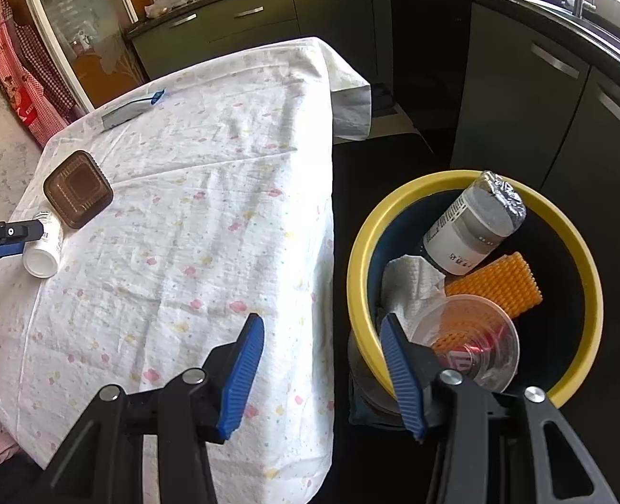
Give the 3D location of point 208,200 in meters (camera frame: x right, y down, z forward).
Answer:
(-0.080, -0.040, 0.219)

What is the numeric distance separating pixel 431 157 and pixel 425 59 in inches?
16.49

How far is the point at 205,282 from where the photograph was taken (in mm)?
179

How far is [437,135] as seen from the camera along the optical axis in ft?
3.234

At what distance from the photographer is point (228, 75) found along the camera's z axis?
1.122 ft

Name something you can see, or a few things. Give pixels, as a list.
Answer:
- bin (582, 280)

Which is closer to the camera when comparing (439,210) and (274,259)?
(274,259)

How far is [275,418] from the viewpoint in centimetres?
13.2

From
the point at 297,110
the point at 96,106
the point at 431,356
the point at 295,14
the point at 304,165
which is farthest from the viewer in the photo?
the point at 295,14

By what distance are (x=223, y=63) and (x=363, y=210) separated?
2.542 ft

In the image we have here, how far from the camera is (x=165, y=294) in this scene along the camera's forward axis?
7.05 inches

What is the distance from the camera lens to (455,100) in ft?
2.463

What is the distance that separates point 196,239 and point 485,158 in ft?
2.657

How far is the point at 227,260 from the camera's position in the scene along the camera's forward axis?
0.604 feet

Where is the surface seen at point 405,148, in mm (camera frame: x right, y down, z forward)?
(414, -453, 1179)

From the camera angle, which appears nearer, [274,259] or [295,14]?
[274,259]

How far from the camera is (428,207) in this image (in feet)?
0.859

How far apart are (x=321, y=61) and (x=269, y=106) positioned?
0.111 m
